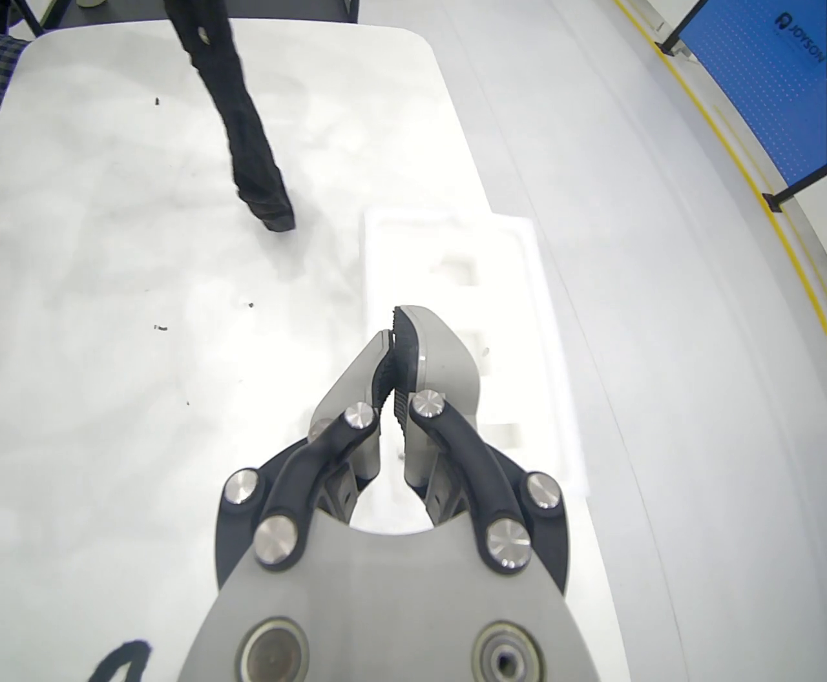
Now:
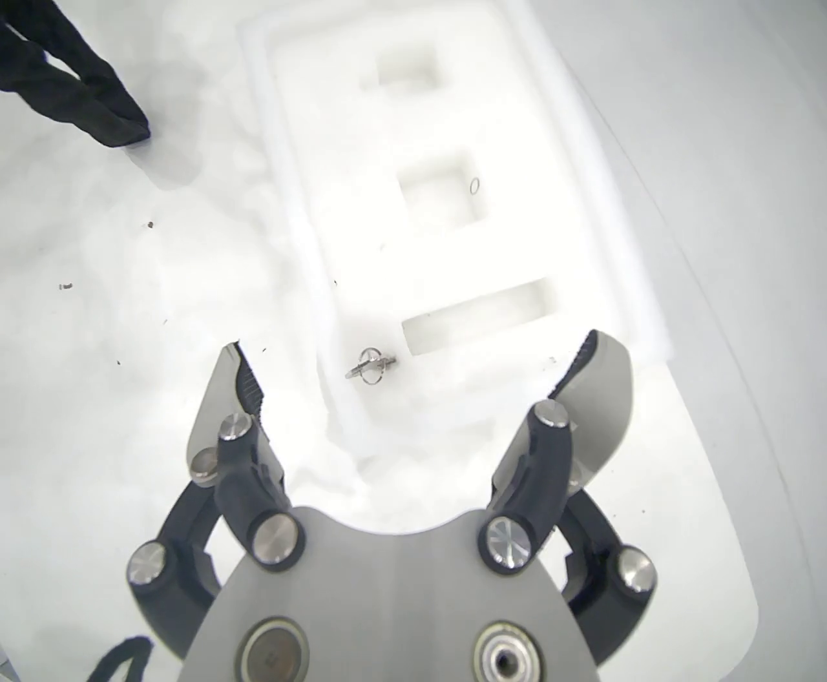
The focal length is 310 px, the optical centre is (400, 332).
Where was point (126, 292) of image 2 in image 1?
[213, 349]
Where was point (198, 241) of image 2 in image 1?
[284, 328]
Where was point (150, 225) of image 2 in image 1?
[250, 305]
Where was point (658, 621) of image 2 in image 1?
out of view
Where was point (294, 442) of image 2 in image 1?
hidden
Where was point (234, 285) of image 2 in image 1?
[302, 369]
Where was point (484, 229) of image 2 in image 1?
[486, 381]
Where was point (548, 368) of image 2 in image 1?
hidden
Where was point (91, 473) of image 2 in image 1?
[123, 491]
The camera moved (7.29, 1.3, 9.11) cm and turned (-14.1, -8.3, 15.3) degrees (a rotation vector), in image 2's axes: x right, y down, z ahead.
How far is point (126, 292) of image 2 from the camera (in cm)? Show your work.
Match in image 1: (213, 349)
Lens distortion: too large to triangulate
Depth by eye ≈ 22.7 cm
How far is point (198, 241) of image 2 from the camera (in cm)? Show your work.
Match in image 1: (284, 328)
Lens distortion: small
With the camera's turn undone = (284, 328) rotated by (14.1, 8.3, -15.3) degrees = (324, 277)
Shift in x = 324 − 198 = 126 px
Pixels from centre = 324 − 400 = -76 px
Depth = (focal length × move right − pixels from centre × move ahead) / shift = (310 × 7.29 − (-76) × 9.11) / 126 = (2259.9 − (-692.36)) / 126 = 2952.26 / 126 = 23.4 cm
